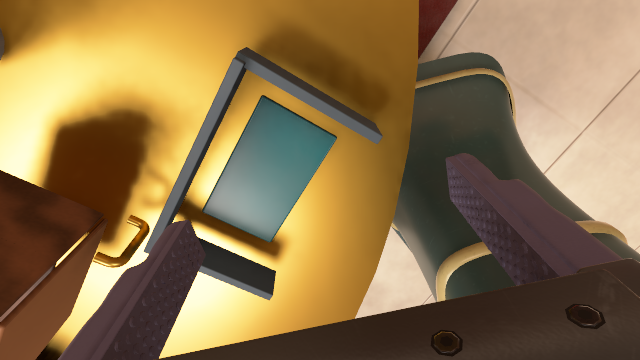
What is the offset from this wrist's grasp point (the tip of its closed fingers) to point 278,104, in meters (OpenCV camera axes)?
(-0.035, -0.076, 0.145)

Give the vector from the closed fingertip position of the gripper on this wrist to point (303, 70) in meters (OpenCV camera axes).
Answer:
(-0.013, -0.102, 0.136)

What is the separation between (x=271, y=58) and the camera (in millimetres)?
283

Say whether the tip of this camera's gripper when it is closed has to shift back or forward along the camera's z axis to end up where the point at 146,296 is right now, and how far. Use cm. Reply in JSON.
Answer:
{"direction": "back", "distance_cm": 4.0}

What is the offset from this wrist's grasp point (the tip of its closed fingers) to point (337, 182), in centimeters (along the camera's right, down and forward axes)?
(1.7, -1.0, 18.0)

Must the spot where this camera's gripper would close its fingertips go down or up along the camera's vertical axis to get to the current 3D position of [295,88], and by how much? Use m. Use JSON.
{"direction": "up", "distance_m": 0.077}

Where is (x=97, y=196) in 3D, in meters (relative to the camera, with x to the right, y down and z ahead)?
(-0.210, 0.016, 0.332)

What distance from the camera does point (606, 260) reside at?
0.250 feet

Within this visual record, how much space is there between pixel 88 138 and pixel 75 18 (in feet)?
0.317

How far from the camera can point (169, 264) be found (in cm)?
13.0

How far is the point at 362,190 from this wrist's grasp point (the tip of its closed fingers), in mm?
189

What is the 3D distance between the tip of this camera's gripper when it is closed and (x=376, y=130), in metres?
0.135

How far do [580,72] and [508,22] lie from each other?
285 millimetres

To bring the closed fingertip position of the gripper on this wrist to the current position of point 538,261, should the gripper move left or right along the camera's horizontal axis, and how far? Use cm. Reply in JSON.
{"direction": "right", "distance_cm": 5.3}

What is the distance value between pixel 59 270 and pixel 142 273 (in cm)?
16.2

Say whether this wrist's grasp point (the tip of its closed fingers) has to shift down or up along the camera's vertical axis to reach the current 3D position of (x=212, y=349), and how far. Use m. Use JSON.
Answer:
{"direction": "down", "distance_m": 0.019}

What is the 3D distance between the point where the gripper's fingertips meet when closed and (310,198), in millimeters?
187

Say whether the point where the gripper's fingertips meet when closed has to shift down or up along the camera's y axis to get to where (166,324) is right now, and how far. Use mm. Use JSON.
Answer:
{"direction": "down", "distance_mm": 37}

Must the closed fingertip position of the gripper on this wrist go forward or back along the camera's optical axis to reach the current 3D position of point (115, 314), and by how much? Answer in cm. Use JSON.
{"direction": "back", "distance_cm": 4.9}

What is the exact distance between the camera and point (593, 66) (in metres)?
1.045
